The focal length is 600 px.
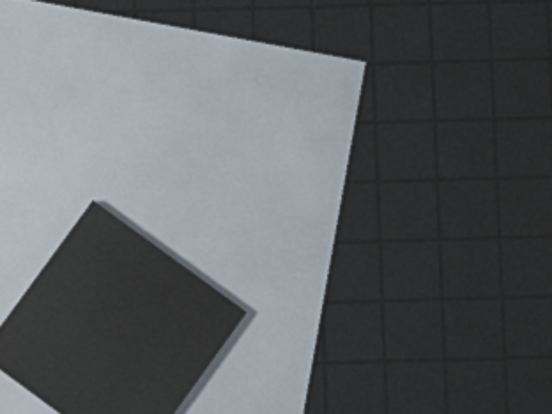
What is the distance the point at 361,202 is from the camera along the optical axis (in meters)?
0.34

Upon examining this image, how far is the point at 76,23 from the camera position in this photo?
315 mm

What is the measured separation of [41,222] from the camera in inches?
11.91

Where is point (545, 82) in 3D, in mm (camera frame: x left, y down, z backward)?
(-142, -66, -359)

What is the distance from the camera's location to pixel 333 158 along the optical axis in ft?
1.09

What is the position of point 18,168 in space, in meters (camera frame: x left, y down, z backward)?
(0.136, -0.021, -0.303)

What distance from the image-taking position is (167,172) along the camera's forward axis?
0.32 metres

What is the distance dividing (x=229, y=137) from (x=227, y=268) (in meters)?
0.07

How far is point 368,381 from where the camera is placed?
0.33 m

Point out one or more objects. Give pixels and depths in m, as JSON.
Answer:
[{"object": "tile", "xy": [114, 333], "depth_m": 0.300}]

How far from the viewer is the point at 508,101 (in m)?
0.35

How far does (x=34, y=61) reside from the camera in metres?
0.31
